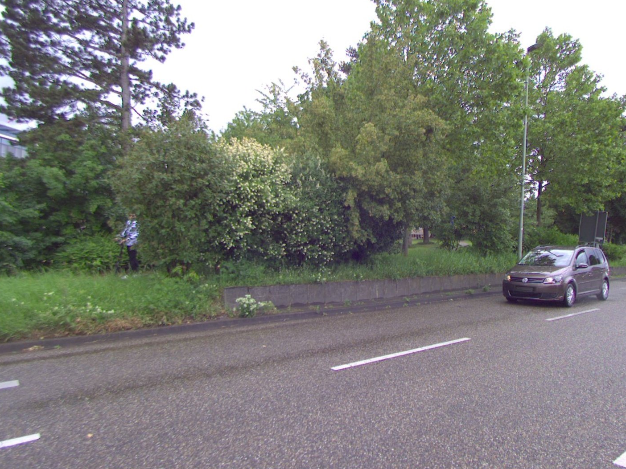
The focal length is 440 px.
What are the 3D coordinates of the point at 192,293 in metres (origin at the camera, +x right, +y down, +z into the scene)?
(-2.28, 1.09, 8.67)

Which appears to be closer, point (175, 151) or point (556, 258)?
point (175, 151)

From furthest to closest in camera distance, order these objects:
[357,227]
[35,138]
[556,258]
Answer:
[35,138] > [556,258] > [357,227]

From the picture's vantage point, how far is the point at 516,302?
1171 centimetres

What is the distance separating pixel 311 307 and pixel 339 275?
4.58 feet

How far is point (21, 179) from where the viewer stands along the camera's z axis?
15164mm

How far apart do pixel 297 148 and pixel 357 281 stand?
13.2ft

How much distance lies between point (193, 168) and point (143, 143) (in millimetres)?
1205

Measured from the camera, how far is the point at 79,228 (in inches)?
641

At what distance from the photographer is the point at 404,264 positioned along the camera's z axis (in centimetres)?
1221

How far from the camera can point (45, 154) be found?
51.2 ft

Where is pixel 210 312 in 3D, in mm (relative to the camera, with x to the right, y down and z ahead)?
(-1878, 1384, 8309)

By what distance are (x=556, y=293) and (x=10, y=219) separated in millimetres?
15770

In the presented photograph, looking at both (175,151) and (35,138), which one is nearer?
(175,151)

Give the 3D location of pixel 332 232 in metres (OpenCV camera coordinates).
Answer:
(0.49, -0.05, 10.74)

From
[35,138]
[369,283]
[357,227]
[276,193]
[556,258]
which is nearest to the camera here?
[276,193]

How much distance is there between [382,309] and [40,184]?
491 inches

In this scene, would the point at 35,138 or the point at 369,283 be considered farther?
the point at 35,138

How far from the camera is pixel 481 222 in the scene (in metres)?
16.2

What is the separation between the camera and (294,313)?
30.4 feet

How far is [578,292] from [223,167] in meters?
9.50

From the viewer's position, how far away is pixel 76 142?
1636 centimetres

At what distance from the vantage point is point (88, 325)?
7.10 m
